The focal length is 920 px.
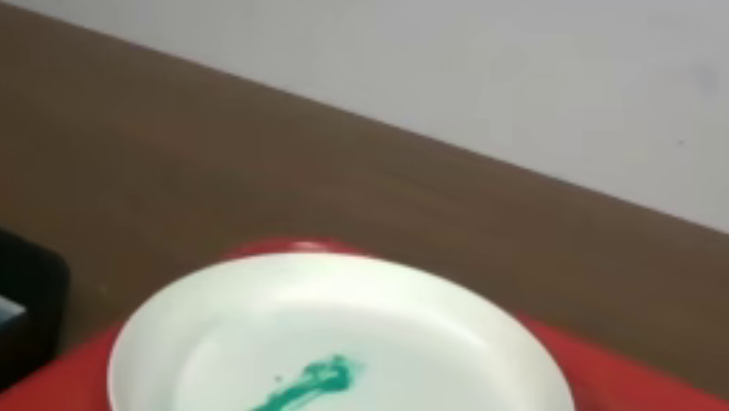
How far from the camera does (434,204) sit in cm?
59.0

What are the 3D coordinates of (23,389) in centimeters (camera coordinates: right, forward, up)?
(-12.8, 34.1, -6.9)

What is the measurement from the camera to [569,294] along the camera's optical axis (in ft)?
1.692

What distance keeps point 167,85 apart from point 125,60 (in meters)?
0.060

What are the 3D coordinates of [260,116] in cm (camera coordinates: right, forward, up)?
(-7.6, 67.4, 6.5)

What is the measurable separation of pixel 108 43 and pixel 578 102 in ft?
1.276

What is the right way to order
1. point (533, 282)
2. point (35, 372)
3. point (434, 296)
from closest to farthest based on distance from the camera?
point (35, 372), point (434, 296), point (533, 282)

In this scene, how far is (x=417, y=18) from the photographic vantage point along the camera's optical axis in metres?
0.657

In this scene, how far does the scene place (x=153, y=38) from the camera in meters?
0.766

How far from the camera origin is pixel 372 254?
52.1 cm

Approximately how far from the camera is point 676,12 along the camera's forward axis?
22.81 inches

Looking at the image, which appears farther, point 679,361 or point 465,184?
point 465,184

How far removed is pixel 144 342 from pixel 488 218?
27.0 centimetres

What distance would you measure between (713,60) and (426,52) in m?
0.197

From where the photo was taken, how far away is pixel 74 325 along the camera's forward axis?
418 mm

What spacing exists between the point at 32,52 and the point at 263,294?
0.392 meters

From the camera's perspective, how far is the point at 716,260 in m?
0.578

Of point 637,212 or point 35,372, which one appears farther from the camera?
point 637,212

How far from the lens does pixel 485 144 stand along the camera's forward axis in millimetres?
671

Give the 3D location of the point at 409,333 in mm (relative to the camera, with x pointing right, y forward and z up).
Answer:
(22, 435, -61)

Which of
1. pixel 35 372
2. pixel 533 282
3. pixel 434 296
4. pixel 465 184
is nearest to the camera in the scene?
pixel 35 372

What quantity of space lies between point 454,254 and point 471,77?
17.1 cm

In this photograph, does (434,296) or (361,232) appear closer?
(434,296)
